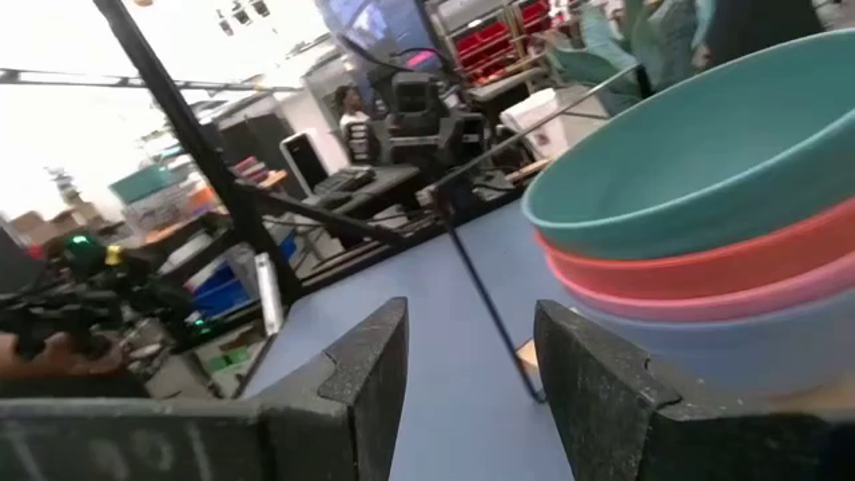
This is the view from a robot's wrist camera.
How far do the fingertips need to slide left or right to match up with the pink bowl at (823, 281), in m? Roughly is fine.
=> right: 0.13 m
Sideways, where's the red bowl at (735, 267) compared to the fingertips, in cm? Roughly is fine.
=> right: 10 cm
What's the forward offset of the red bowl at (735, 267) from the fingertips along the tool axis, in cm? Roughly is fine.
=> 5 cm
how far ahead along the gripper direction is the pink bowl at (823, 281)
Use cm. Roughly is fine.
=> 4 cm
